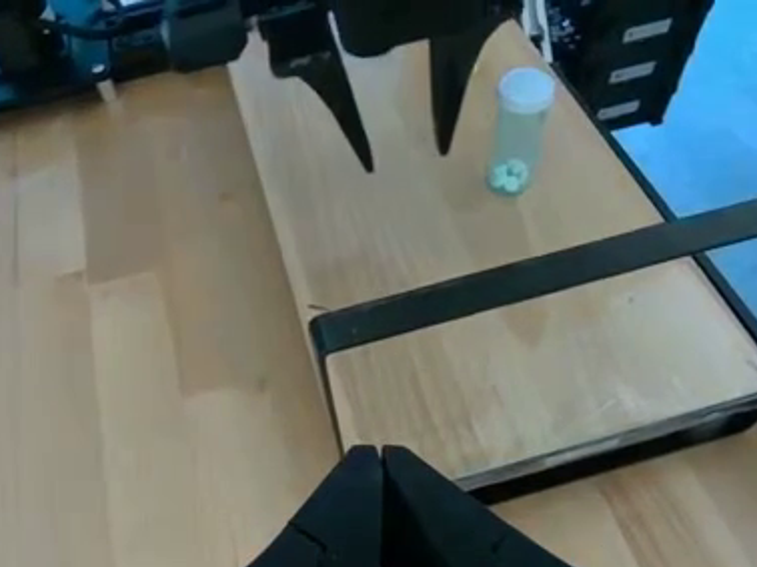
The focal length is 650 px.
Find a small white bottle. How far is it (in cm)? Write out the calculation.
Pixel: (525, 89)
Endpoints: (501, 193), (531, 69)
Apparent size = √((531 − 501)² + (193 − 69)²) = 128 px
Physical size ≈ 6.6 cm
Depth = focal length × physical size ÷ apparent size = 650 × 6.6 ÷ 128 = 33.5 cm
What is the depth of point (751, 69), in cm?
169.8
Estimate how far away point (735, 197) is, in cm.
146.8
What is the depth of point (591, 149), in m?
0.368
